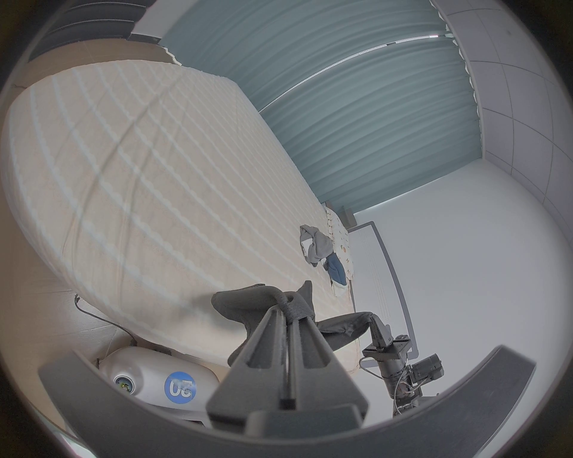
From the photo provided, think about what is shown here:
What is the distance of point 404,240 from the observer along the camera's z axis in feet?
4.366

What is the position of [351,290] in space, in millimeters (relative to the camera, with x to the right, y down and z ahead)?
(610, 582, 1317)

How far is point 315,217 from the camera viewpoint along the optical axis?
48.94 inches

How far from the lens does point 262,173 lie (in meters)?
0.723

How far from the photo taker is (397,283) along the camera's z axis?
1.103 metres

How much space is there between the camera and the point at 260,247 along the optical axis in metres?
0.508

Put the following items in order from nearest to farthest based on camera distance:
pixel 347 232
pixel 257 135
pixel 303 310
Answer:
pixel 303 310, pixel 257 135, pixel 347 232

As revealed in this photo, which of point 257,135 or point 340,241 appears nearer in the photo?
point 257,135

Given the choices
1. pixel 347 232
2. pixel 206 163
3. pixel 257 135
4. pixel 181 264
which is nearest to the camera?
pixel 181 264

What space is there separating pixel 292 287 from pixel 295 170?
104.2 centimetres

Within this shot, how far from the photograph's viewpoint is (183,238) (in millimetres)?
292

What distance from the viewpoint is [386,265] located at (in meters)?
1.276

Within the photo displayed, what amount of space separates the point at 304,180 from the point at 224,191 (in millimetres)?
1113

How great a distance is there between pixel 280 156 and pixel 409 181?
1.695m

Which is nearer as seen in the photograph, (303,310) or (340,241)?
(303,310)

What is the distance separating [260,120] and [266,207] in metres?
0.886

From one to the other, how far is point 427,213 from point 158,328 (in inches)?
84.58

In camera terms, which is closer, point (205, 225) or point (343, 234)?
point (205, 225)

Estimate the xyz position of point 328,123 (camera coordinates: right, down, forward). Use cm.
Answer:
(43.4, -105.4, 134.7)

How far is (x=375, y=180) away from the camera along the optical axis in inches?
66.33

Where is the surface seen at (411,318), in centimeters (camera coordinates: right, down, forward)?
(93.8, 66.8, 84.7)

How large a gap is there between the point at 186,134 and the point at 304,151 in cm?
140.3

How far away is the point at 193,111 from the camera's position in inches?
16.91
